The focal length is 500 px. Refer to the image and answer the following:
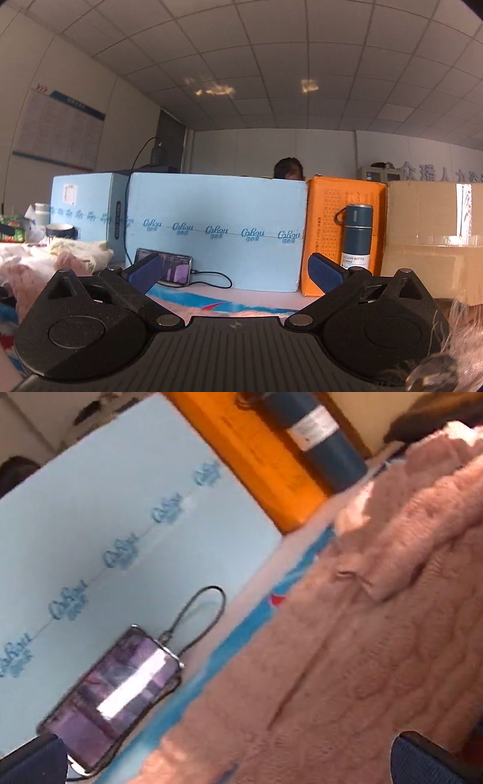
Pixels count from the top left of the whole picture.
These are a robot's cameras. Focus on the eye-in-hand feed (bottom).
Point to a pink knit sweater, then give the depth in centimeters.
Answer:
(397, 637), 26.1 centimeters

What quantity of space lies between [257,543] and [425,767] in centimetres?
58.9

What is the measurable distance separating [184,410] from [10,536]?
30.8 cm

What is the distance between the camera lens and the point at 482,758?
0.553ft

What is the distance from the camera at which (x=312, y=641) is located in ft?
1.133

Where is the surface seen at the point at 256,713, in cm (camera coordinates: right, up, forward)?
(1.0, -7.9, 30.9)

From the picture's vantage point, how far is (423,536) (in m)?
0.306

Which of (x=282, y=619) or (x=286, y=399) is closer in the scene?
(x=282, y=619)

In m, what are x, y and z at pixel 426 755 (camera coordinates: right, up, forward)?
(0.044, -0.040, 0.109)

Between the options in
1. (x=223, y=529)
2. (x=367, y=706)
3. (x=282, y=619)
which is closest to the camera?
(x=367, y=706)

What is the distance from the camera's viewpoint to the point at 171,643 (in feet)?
1.883

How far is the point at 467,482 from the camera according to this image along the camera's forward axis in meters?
0.301

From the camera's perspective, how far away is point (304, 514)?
2.335 feet

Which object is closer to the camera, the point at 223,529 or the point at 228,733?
the point at 228,733

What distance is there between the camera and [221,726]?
12.79 inches

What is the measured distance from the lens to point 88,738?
1.562ft

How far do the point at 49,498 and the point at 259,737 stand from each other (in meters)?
0.396

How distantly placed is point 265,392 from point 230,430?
0.075 metres
